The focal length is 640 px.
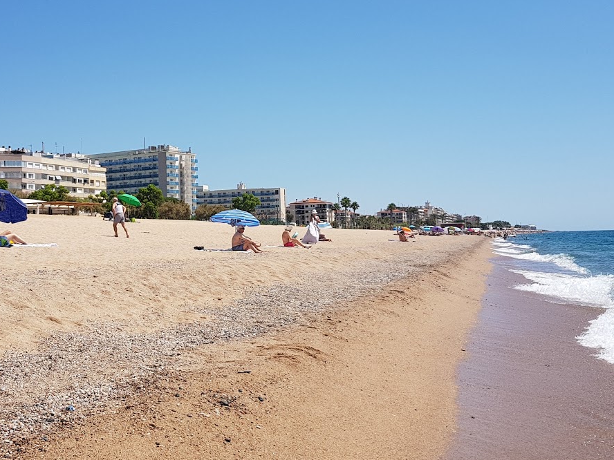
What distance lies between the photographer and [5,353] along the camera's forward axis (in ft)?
21.9

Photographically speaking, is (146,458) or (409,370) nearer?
(146,458)

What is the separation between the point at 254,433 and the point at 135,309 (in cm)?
476

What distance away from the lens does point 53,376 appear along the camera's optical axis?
602 centimetres

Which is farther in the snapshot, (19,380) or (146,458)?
(19,380)

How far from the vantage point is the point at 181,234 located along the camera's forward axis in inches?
1171

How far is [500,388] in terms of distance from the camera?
828 centimetres

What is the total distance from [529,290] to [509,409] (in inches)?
642

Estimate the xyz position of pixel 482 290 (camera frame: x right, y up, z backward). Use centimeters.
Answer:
(570, -196, -2189)

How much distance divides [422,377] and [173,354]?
3.19 metres

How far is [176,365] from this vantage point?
22.6ft

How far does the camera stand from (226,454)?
4.92 metres

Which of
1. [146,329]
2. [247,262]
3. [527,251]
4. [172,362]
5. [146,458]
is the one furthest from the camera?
[527,251]

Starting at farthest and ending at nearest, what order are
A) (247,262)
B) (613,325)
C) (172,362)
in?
(247,262) > (613,325) > (172,362)

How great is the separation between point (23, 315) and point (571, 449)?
21.1 ft

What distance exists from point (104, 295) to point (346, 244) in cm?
2566

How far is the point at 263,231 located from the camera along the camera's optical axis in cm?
4410

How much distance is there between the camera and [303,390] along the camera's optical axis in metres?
6.76

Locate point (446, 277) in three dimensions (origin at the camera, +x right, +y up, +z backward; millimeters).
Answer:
(4831, -1649, -23306)

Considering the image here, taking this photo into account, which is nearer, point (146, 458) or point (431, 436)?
point (146, 458)

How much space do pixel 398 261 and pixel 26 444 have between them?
921 inches

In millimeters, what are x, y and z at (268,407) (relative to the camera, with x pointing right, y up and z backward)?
(-371, -1656, -6054)

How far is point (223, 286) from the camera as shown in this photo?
12.8 metres
